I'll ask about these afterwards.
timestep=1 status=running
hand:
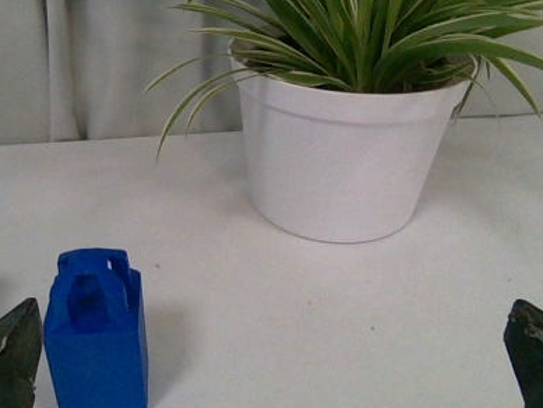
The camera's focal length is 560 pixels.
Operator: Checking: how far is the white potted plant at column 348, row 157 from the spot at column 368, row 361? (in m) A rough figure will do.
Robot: 0.14 m.
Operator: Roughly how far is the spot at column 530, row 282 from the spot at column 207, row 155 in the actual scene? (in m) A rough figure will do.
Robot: 0.31 m.
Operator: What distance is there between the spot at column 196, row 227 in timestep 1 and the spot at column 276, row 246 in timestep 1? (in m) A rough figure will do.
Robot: 0.07 m.
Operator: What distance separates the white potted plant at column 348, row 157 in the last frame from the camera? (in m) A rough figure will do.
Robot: 0.39 m.
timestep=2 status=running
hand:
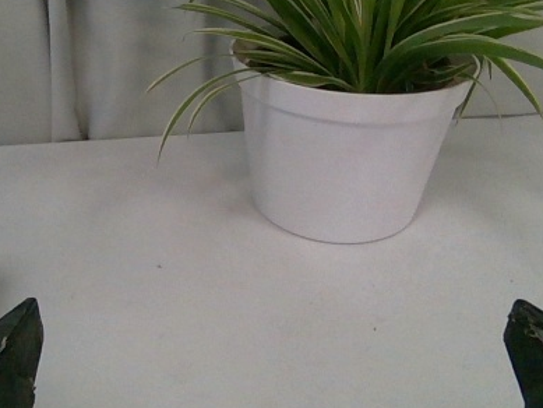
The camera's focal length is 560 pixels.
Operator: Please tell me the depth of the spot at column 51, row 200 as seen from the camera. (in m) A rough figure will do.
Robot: 0.48 m.
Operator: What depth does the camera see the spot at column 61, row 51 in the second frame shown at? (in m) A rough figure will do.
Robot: 0.50 m.
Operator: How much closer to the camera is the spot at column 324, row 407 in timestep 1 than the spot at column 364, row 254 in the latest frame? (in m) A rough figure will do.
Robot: 0.12 m.
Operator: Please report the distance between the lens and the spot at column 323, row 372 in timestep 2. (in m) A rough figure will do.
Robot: 0.34 m.
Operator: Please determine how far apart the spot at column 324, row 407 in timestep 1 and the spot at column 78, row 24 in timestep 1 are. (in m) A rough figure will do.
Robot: 0.40 m.
